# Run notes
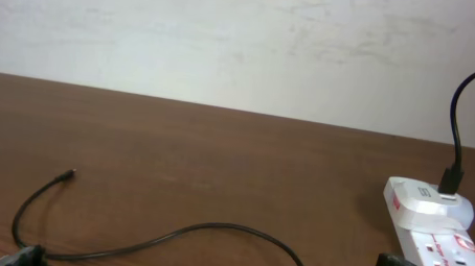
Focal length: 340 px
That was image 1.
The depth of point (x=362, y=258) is 343 millimeters.
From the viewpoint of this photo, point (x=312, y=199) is 420 millimeters away.
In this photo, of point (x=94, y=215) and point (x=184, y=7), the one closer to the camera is point (x=94, y=215).
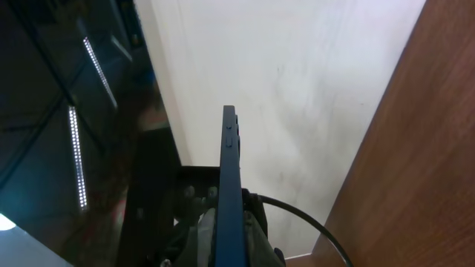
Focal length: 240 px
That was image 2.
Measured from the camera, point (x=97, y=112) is 2002 millimeters away.
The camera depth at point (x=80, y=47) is 1708 millimeters.
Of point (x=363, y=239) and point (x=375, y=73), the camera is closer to point (x=375, y=73).
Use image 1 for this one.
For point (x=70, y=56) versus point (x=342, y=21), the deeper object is point (x=70, y=56).
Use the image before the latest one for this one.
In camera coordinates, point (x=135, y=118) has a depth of 559 millimeters.
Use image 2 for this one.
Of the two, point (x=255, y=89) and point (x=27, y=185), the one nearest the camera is point (x=255, y=89).
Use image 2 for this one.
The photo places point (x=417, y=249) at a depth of 403 millimeters.
